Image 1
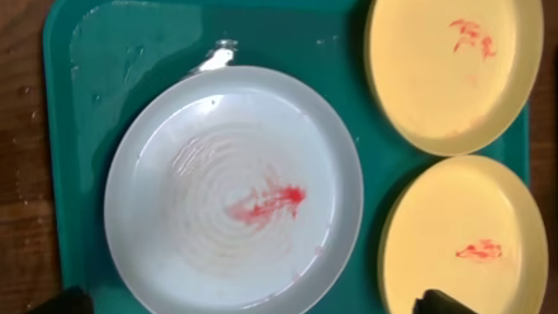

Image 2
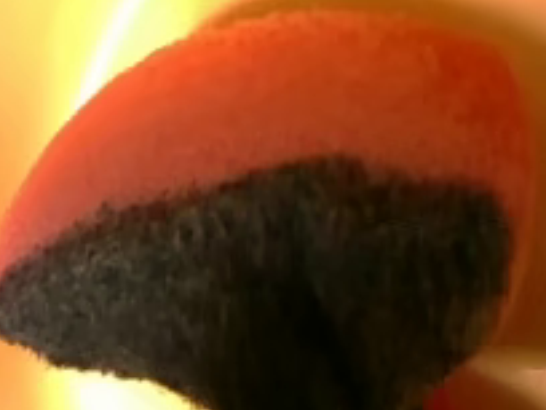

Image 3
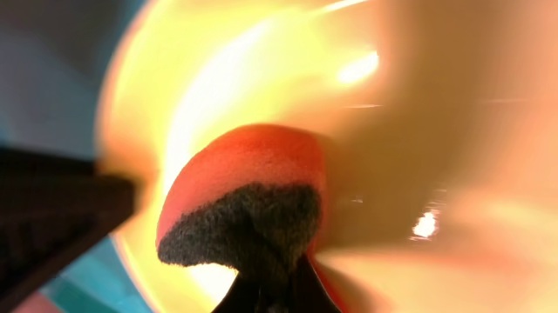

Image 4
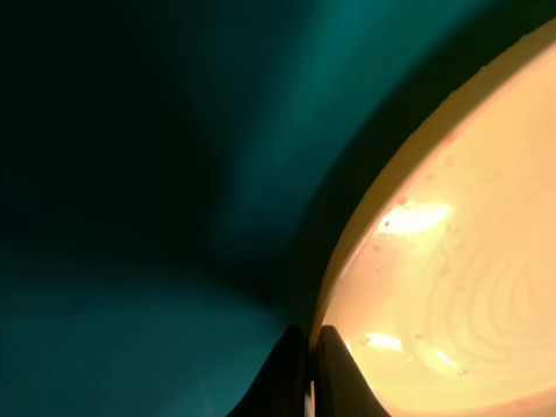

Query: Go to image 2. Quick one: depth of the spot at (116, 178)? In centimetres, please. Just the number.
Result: 8.1
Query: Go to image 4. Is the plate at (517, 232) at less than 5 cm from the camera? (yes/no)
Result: No.
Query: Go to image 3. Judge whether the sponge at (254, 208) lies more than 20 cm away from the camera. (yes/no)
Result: No.
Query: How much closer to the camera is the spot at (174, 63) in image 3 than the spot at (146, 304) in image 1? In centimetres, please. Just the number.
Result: 16.3
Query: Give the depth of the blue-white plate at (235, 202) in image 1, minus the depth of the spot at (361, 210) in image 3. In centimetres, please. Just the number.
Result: 20.6
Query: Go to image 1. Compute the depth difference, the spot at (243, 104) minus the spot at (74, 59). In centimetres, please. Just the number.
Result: 4.1
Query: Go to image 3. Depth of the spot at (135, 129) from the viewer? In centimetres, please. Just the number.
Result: 10.2
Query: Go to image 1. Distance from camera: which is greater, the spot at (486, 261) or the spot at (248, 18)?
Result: spot at (486, 261)
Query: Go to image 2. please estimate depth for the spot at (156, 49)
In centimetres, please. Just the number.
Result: 9.6
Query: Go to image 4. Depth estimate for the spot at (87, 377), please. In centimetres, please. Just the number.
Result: 10.0
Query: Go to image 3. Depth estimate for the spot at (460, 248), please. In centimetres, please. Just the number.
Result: 8.0
